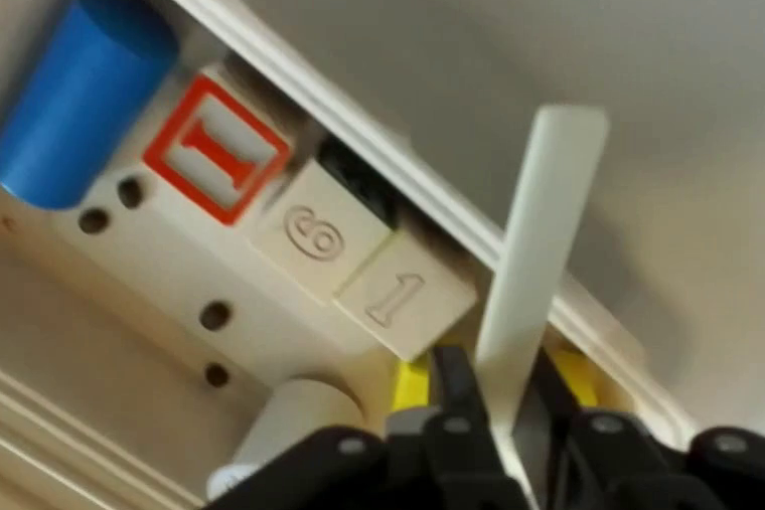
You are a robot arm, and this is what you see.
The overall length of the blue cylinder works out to 66 millimetres.
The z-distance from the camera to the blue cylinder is 188 millimetres.
